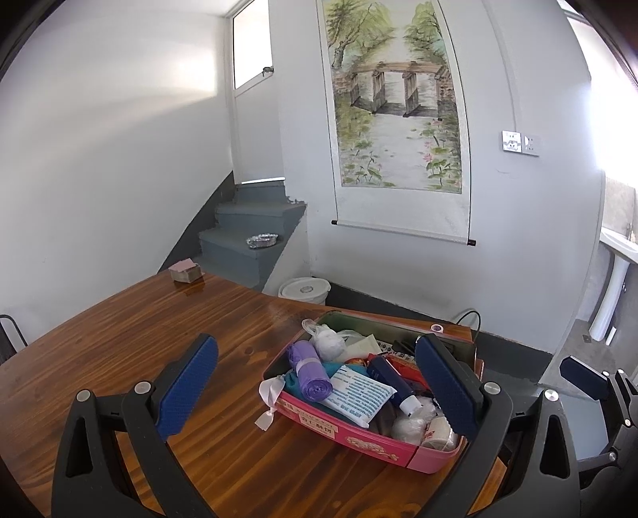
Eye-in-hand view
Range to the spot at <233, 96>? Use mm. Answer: 1790 millimetres
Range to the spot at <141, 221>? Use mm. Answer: 1547 millimetres
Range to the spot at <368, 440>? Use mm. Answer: 191 millimetres
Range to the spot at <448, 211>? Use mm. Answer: 967 millimetres
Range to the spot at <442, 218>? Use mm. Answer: 997 millimetres
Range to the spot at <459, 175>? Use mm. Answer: 869 millimetres
